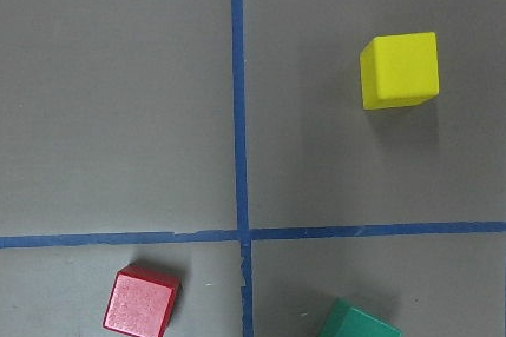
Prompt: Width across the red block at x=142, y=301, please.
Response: ~5.0cm

